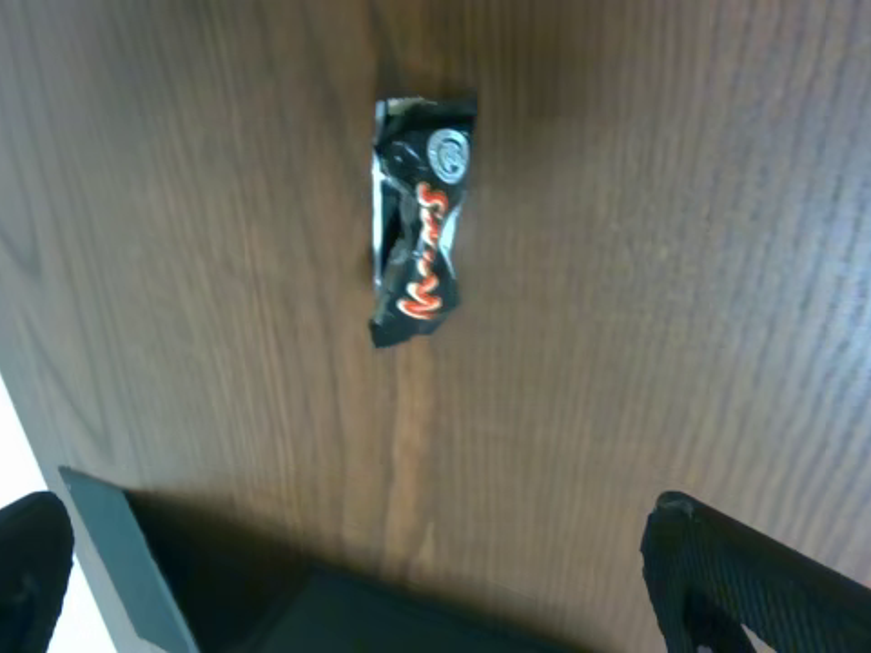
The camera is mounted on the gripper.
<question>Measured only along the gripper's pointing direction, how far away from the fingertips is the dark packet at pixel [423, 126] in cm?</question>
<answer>Around 10.7 cm to go.</answer>
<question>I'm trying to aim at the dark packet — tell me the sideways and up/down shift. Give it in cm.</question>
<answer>1.9 cm right and 5.2 cm up to line up with the dark packet.</answer>
